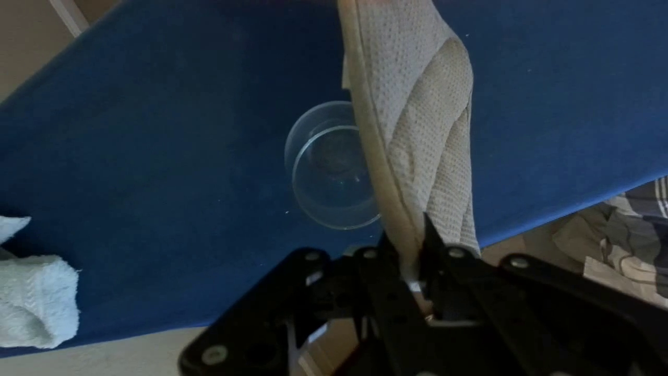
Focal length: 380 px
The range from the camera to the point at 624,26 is 32.4 centimetres.
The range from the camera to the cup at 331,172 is 34.4 centimetres.
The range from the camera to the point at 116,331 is 40.8 centimetres.
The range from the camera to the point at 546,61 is 33.2 centimetres.
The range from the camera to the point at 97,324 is 40.6 centimetres.
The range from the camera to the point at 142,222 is 36.8 centimetres.
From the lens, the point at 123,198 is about 35.9 centimetres away.
